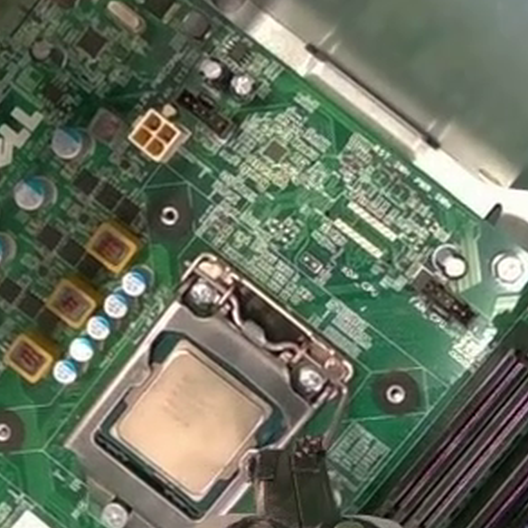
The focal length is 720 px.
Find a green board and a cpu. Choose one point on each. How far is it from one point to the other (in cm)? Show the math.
Green board: at (266, 190), depth ≈ 18.8 cm
Cpu: at (190, 414), depth ≈ 18.4 cm
Difference in the image plane ≈ 6.1 cm
Depth difference = 18.8 - 18.4 = 0.4 cm
Total distance = sqrt(difference in the image plane^2 + depth difference^2) = sqrt(6.1^2 + 0.4^2) = 6.1 cm
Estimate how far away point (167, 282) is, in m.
0.189
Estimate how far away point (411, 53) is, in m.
0.128
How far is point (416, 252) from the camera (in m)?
0.187
